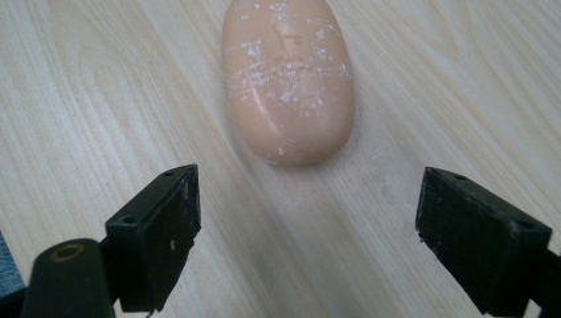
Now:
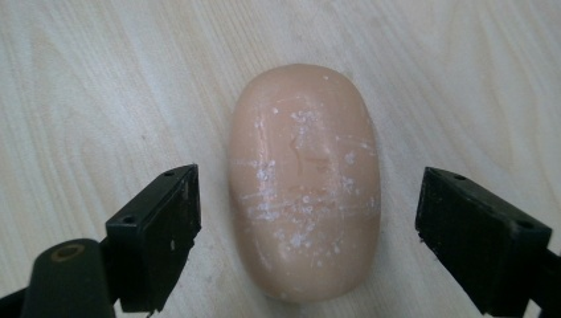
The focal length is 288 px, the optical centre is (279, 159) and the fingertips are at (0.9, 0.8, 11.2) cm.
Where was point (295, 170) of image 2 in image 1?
[278, 45]
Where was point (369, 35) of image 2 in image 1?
out of view
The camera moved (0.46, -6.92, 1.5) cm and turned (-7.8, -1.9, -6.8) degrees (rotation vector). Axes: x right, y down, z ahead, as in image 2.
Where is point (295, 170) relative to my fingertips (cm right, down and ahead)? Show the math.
In image 1: (278, 45)
Lens distortion: small
Without the rotation = (278, 45) rotated by (7.8, 1.9, 6.8) degrees = (305, -2)
Disparity in y = -2 − 170 = -172 px
Pixels from centre = -2 − 159 = -161 px
Depth = (focal length × move down − pixels from centre × move ahead) / disparity = (288 × (-6.92) − (-161) × 1.5) / (-172) = (-1992.96 − (-241.5)) / (-172) = -1751.46 / (-172) = 10.2 cm
Right of the camera = (x − centre x) × depth / focal length = (295 − 279) × 10.2 / 288 = 0.6 cm
Down from the camera = (y − centre y) × depth / focal length = (170 − 159) × 10.2 / 288 = 0.4 cm
Offset = (right, down, depth) − fingertips = (0.6, 0.4, 10.2) − (0.9, 0.8, 11.2) = (-0.3, -0.4, -1.0) cm
If I closed now, would that point be between the fingertips? yes
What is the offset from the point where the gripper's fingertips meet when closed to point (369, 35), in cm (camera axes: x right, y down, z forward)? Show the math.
In image 1: out of view, so can't triangulate
Depth ≈ 13.2 cm
Right of the camera = (x − centre x) × depth / focal length = (369 − 279) × 13.2 / 288 = 4.1 cm
Down from the camera = (y − centre y) × depth / focal length = (35 − 159) × 13.2 / 288 = -5.7 cm
Offset = (right, down, depth) − fingertips = (4.1, -5.7, 13.2) − (0.9, 0.8, 11.2) = (3.2, -6.5, 2.0) cm
If I closed now, would that point be between the fingertips? no
